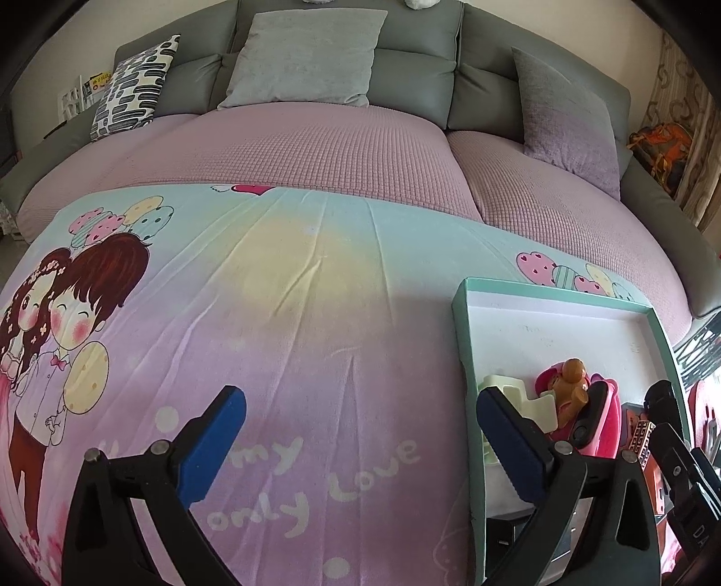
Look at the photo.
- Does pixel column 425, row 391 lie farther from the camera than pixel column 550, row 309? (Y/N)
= N
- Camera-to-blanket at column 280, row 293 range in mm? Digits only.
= 198
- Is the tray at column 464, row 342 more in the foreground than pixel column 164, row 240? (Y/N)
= Y
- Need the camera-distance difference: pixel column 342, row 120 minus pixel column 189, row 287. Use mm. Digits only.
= 268
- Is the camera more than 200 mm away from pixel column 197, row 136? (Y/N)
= Y
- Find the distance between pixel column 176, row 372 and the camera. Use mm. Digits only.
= 153
